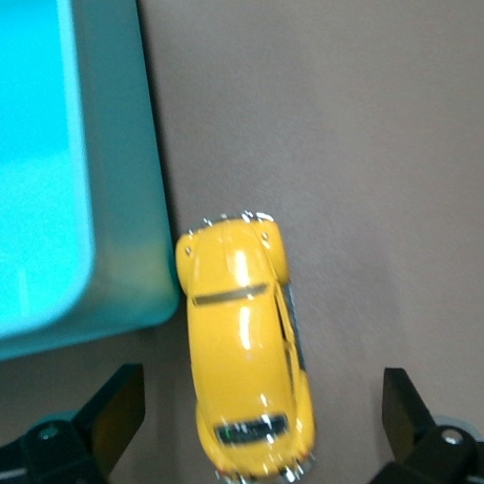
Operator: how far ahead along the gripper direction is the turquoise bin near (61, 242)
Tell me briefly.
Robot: The turquoise bin near (61, 242): 3.9cm.
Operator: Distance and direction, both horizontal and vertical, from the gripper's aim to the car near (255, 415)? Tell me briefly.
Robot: 0.2cm left and 0.3cm down.
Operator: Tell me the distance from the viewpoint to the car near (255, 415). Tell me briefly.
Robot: Maybe 15.0cm.
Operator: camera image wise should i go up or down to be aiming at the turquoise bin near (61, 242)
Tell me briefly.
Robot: Go up to aim at the turquoise bin near (61, 242).
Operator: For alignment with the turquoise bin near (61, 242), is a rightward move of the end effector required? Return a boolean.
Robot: False
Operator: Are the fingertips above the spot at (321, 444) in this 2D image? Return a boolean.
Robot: True.
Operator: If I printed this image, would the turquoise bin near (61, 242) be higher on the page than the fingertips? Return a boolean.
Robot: True.
